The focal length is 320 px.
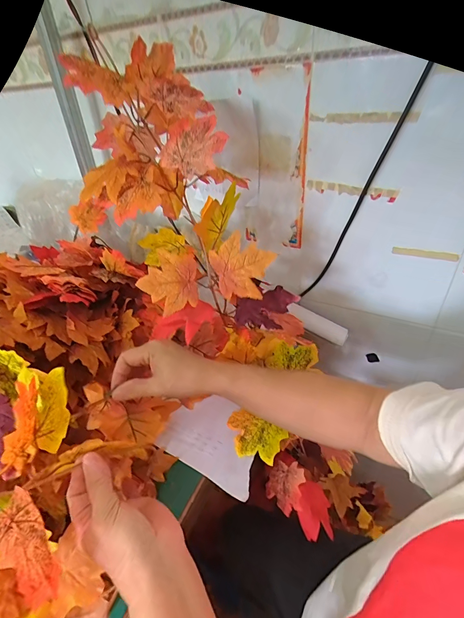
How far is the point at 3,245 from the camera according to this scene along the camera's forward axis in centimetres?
92.2

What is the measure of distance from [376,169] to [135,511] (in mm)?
507

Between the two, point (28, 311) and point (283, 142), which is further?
point (283, 142)

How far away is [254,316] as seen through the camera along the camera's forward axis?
0.43 m

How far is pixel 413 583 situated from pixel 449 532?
1.68 inches

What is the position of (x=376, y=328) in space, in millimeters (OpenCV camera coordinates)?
(286, 39, 640)

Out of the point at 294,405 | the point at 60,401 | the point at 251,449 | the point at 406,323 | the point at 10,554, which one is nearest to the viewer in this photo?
the point at 10,554

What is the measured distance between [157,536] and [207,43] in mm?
654

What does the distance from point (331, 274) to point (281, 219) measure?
14.0 cm

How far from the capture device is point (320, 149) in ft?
1.91

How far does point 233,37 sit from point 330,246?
361 mm

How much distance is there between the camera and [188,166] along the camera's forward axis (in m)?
0.38

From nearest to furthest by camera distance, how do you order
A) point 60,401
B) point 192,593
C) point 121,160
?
point 192,593 → point 60,401 → point 121,160

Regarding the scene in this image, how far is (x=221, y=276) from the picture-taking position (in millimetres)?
427

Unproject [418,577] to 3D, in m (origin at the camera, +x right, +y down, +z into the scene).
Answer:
(0.127, 0.183, 0.220)

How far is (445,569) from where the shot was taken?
8.25 inches

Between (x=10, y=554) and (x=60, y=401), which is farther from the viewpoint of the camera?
(x=60, y=401)

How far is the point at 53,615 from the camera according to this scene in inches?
12.46

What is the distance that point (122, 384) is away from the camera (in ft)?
1.22

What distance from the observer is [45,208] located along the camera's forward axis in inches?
28.09

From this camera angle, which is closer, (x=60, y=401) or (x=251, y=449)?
(x=60, y=401)

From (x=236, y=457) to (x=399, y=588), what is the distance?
0.26m

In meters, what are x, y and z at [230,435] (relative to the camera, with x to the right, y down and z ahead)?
(-0.002, 0.189, 0.481)
